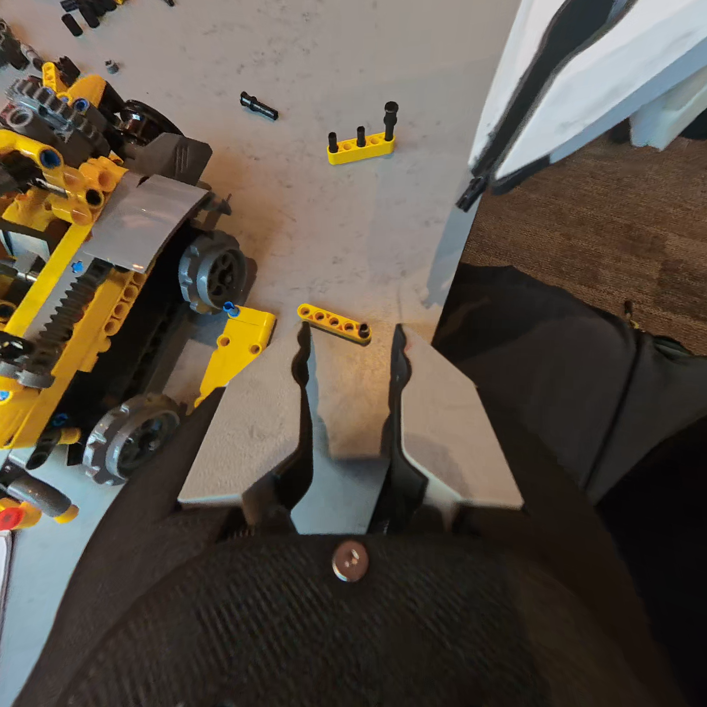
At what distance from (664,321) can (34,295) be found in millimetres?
1225

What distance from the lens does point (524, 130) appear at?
83 mm

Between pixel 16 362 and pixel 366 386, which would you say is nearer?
pixel 16 362

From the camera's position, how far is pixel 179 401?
15.2 centimetres

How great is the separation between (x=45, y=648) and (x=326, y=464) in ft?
0.335

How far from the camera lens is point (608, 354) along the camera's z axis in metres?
0.238

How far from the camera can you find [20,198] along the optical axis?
11.9 centimetres

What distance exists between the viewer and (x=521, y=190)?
0.924 meters

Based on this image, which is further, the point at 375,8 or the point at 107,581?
the point at 375,8

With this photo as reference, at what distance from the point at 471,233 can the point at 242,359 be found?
3.073 ft

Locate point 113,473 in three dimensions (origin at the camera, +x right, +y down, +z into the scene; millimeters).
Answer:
(-94, 47, 116)

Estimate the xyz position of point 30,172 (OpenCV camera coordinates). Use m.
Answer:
(-0.098, -0.055, 0.090)

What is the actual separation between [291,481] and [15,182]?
0.118 m

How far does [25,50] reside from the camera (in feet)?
0.639

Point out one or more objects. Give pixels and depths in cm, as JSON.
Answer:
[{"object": "flat yellow five-hole beam", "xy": [333, 323], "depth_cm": 15.6}, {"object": "loose black axle pin", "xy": [258, 106], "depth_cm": 18.2}, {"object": "table", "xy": [313, 214], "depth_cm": 17.1}, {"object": "yellow panel", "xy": [241, 344], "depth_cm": 14.9}]

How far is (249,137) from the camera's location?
0.602ft

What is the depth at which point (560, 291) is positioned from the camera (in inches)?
11.27

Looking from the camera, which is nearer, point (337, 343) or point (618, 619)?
point (618, 619)
